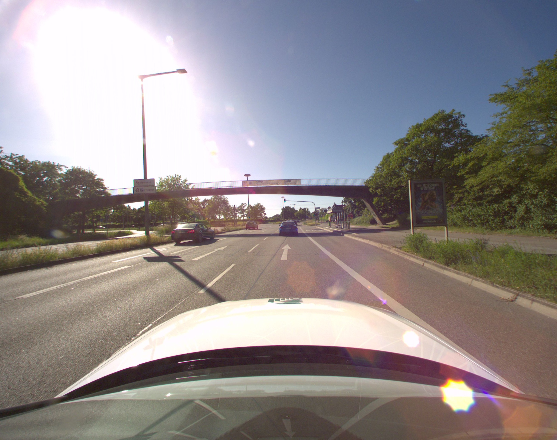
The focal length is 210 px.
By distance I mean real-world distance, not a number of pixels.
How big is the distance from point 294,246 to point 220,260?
16.4 feet

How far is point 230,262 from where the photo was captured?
26.1 ft

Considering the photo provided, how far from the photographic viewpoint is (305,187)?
95.0ft

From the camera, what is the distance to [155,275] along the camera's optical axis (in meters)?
6.41

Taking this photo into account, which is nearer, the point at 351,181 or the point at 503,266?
the point at 503,266

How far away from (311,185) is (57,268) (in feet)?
79.9

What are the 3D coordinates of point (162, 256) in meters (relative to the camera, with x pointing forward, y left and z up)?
(9.99, 5.74, -1.80)

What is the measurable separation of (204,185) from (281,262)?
2450cm

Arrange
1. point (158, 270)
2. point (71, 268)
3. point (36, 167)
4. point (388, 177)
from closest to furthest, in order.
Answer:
point (158, 270)
point (71, 268)
point (388, 177)
point (36, 167)

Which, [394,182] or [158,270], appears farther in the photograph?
[394,182]

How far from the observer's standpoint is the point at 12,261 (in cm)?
712

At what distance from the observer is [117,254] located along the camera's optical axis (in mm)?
11092

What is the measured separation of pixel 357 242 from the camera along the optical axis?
13.1 m

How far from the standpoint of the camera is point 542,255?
5.68 m

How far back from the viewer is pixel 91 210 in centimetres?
3189

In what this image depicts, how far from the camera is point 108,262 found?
9010 mm

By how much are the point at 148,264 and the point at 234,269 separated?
413 centimetres

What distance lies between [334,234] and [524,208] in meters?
12.0

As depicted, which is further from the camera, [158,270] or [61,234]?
[61,234]

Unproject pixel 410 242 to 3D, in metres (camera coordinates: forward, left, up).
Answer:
(8.14, -5.00, -0.92)

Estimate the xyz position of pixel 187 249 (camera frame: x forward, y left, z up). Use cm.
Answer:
(1218, 555, -179)

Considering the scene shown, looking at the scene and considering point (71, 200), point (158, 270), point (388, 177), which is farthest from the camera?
point (71, 200)

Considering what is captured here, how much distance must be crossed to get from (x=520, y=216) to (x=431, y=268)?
10.5 meters
